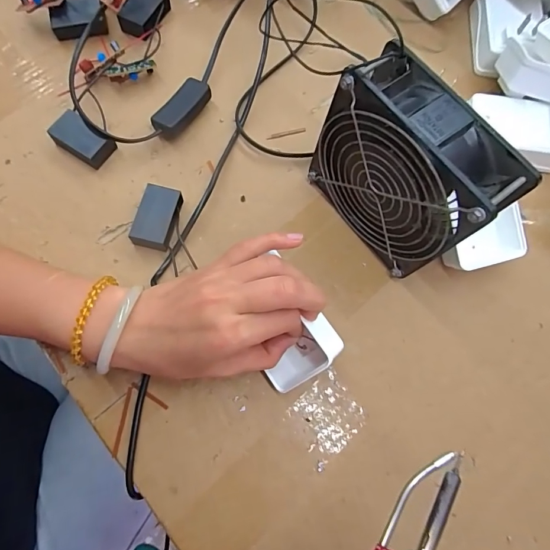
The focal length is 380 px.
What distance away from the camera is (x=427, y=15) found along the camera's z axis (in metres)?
0.398

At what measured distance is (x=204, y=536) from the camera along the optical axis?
0.251 m

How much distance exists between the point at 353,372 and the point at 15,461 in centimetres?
33.4

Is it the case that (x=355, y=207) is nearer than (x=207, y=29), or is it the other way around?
(x=355, y=207)

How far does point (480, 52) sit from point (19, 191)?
43.7cm

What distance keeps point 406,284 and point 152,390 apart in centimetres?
21.3

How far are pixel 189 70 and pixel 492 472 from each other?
415 millimetres

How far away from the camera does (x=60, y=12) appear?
13.15 inches

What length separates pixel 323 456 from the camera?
0.272 meters

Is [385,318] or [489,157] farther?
[385,318]

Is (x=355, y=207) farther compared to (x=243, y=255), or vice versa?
(x=355, y=207)

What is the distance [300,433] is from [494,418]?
0.144 m

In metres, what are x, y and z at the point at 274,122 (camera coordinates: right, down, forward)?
(-0.002, -0.140, 0.349)

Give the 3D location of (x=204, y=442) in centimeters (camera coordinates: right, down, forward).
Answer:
(-5.1, 11.8, 26.8)

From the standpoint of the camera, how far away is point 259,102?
0.355 metres

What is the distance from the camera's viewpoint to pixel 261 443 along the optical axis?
272 mm

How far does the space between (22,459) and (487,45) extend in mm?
594

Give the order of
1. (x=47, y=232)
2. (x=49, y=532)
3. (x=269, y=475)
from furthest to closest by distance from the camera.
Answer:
1. (x=49, y=532)
2. (x=47, y=232)
3. (x=269, y=475)

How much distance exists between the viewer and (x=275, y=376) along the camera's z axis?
27.3 cm

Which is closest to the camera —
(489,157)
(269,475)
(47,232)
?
(489,157)

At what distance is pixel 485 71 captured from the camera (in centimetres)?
38.1

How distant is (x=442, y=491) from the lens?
213 millimetres

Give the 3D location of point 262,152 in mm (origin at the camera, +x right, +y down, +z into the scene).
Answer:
(-12, -108, 336)
